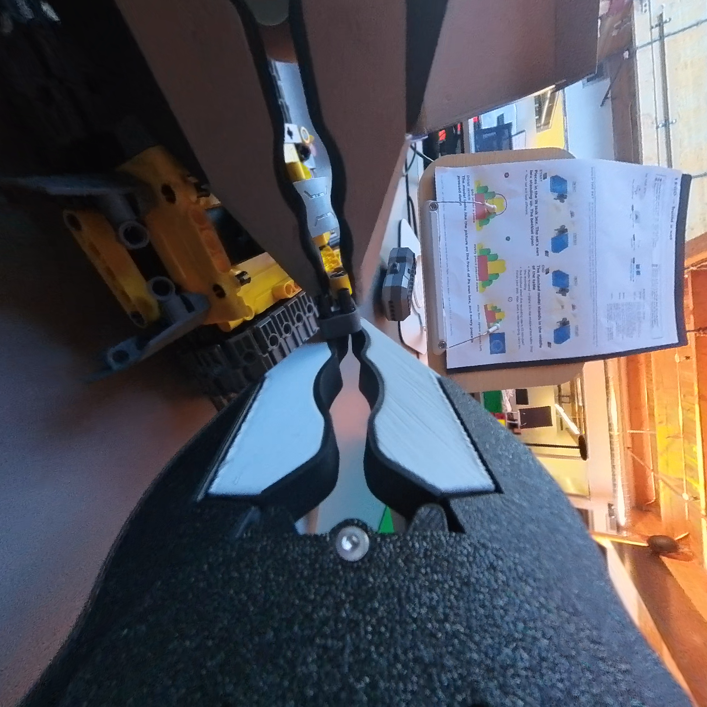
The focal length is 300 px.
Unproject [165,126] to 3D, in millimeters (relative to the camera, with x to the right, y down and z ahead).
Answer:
(-49, -59, 77)

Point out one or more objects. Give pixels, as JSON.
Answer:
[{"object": "cable", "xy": [421, 153]}, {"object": "beam", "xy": [325, 248]}]

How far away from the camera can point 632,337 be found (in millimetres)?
471

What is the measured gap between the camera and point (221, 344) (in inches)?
4.92

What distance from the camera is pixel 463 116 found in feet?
1.512

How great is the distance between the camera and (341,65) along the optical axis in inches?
2.89

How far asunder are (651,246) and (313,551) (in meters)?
0.673

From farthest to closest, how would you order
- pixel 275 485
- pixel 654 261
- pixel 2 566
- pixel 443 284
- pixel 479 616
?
pixel 654 261 > pixel 443 284 > pixel 2 566 > pixel 275 485 > pixel 479 616

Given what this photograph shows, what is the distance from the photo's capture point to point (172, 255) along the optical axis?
10.1 centimetres

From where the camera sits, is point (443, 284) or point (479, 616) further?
point (443, 284)

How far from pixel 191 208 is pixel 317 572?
0.348ft

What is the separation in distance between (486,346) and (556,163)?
0.273 meters

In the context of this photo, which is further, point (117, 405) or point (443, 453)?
point (117, 405)

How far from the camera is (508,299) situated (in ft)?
1.419

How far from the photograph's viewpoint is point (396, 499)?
0.071 meters

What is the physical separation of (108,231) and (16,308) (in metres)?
0.042

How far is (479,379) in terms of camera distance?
1.450ft

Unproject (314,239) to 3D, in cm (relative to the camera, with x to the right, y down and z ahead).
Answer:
(-1.9, -5.6, 14.5)
